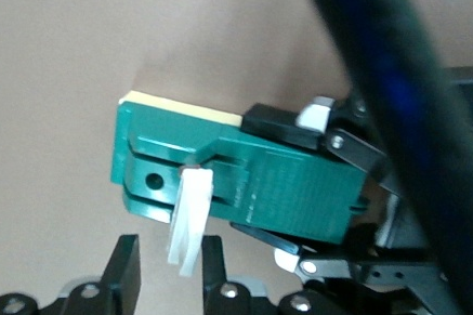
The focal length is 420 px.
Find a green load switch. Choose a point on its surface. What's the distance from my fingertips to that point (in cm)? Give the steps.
Where the fingertips would meet: at (167, 264), depth ≈ 16.4 cm
Green load switch: at (273, 186), depth ≈ 18.6 cm
Ahead = object depth - fingertip depth = 18.6 - 16.4 = 2.2 cm
Right of the fingertips ≈ 4.5 cm
Down from the fingertips ≈ -2.7 cm
Straight-line distance = √(ahead² + right² + down²) = √(2.2² + 4.5² + (-2.7)²) = 5.7 cm
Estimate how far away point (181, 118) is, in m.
0.20
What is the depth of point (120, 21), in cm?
21.0
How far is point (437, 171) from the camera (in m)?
0.14
